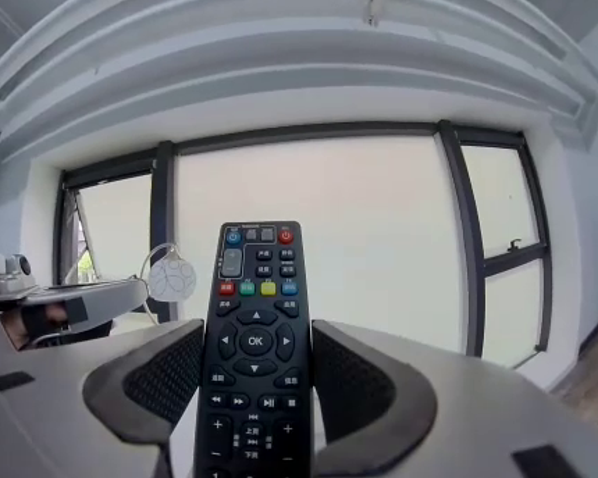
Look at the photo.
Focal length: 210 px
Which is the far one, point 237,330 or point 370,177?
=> Point 370,177
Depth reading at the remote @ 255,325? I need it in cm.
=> 10.3 centimeters
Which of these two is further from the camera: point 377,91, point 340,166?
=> Point 340,166
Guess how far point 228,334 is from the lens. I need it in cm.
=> 10.0 centimeters
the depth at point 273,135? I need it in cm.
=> 103.2 centimeters
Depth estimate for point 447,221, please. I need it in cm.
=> 113.2 centimeters
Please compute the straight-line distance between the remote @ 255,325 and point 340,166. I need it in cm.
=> 112.0 centimeters
